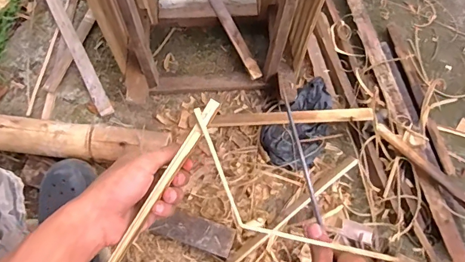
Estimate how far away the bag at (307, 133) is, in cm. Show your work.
Opposite edges: (331, 98), (271, 163)
True span ≈ 18.7 cm
Apparent span = √((331 − 271)² + (163 − 98)²) = 88 px
Focal length ≈ 390 px
Distance from the camera = focal length × true span / apparent span = 390 × 18.7 / 88 = 82.9 cm
